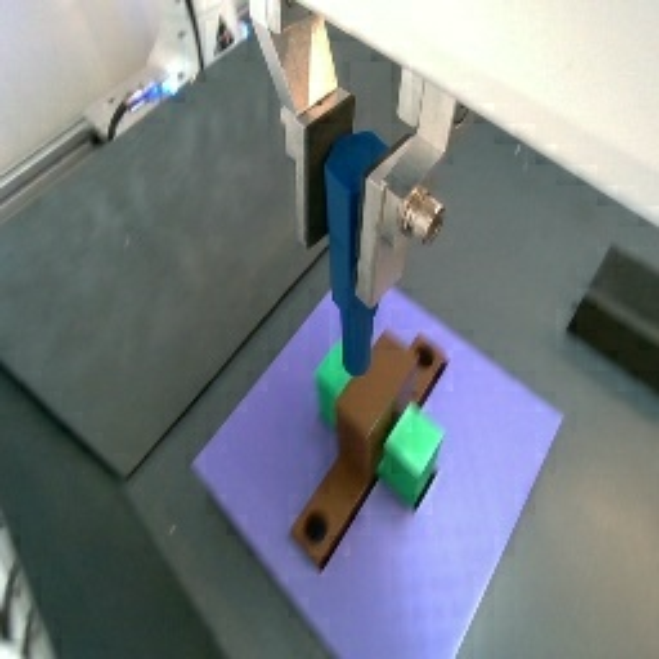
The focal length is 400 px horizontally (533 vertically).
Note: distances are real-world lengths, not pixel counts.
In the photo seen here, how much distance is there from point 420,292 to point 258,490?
26.4 cm

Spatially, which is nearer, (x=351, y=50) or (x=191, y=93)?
(x=191, y=93)

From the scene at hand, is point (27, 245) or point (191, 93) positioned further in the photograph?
point (191, 93)

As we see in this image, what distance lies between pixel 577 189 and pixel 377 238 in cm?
54.8

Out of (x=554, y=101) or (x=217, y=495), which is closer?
(x=554, y=101)

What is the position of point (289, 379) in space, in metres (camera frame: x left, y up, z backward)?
(0.030, -0.034, -0.382)

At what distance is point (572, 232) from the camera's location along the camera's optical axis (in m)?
0.508

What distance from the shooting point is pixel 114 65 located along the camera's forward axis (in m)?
0.829

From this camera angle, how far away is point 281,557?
313 mm

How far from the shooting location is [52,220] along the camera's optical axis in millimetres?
370

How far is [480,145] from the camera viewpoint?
59.8 centimetres

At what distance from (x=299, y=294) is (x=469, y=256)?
0.216m

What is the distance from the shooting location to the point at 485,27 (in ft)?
0.217

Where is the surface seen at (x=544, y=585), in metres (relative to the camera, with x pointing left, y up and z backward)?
(-0.187, -0.160, -0.336)

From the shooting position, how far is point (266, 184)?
0.476 metres

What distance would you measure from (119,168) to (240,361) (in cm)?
19.3

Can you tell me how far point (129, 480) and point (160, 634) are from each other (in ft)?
0.496

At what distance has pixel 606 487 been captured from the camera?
36.7 centimetres

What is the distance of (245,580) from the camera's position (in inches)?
14.04

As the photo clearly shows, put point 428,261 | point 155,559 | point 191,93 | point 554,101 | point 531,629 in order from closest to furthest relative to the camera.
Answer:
point 554,101 < point 531,629 < point 155,559 < point 191,93 < point 428,261

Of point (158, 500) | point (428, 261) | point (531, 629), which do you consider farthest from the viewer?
point (428, 261)

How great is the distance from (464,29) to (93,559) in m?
0.336

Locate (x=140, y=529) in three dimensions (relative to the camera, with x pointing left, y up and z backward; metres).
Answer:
(0.170, -0.138, -0.374)
